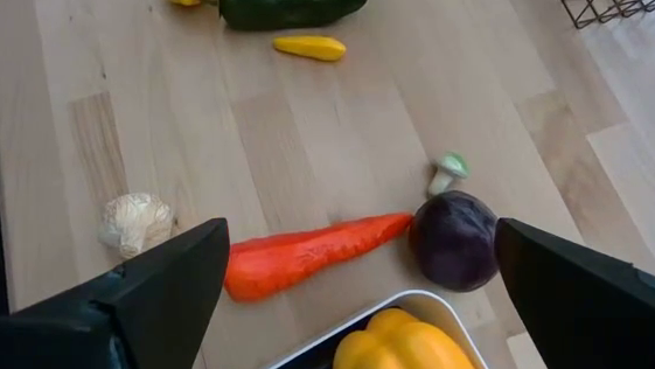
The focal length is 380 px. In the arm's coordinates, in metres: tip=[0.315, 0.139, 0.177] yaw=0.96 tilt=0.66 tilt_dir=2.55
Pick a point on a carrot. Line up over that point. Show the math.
Carrot: pixel (314, 255)
Where the gripper would land: (350, 270)
Gap right in the picture ≈ -0.026 m
Gap up in the picture ≈ 0.009 m
Picture right, in the arm's axes = (cos(yaw), sin(yaw)) = (cos(0.96), sin(0.96)) = (0.574, 0.819)
Picture up, in the arm's axes = (-sin(yaw), cos(yaw)) = (-0.819, 0.574)
Move = gap right * picture right + gap up * picture up = -0.026 * (0.574, 0.819) + 0.009 * (-0.819, 0.574) = (-0.022, -0.016) m
Target = tip + move = (0.315, 0.139) + (-0.022, -0.016) = (0.293, 0.123) m
Distance to move = sqrt((-0.022)^2 + (-0.016)^2) = 0.027 m
Lined up already (within 0.02 m)? 0.027 >= 0.02, so no
